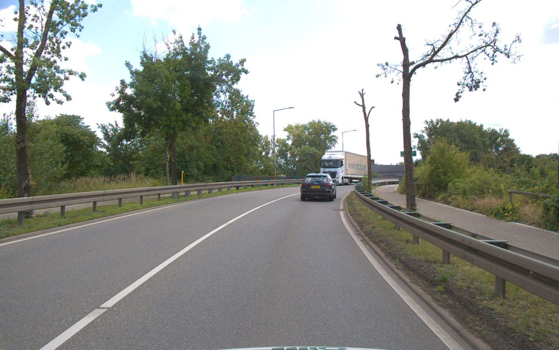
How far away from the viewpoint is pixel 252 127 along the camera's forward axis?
155 ft

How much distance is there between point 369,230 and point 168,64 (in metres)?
16.2

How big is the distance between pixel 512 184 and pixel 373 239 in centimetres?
737

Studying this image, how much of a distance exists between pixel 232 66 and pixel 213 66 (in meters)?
1.28

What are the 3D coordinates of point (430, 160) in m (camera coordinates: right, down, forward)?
(7.17, -0.55, 23.10)

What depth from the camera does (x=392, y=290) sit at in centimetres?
642

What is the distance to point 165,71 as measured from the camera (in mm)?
23020

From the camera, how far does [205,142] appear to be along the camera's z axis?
42.8 m

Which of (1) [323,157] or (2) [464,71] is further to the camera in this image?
(1) [323,157]

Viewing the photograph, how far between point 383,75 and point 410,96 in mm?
926

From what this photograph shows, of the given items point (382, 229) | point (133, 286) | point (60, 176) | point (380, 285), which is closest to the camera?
point (133, 286)

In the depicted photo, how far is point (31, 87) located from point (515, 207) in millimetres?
13944

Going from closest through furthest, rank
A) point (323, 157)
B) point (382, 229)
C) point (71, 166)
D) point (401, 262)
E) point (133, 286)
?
point (133, 286)
point (401, 262)
point (382, 229)
point (71, 166)
point (323, 157)

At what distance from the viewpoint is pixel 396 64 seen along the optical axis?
42.5 feet

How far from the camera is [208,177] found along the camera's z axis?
1603 inches

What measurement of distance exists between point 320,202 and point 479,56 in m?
13.2

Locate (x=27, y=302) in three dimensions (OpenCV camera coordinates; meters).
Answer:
(-2.95, 1.43, 5.41)

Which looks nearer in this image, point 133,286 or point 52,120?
point 133,286

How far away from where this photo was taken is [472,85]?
1190 centimetres

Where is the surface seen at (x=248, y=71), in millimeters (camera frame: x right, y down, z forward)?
(-1891, -5124, 25186)

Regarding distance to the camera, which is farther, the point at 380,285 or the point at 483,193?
the point at 483,193

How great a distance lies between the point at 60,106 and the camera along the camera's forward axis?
13.6 metres

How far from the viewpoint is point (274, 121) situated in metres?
55.9
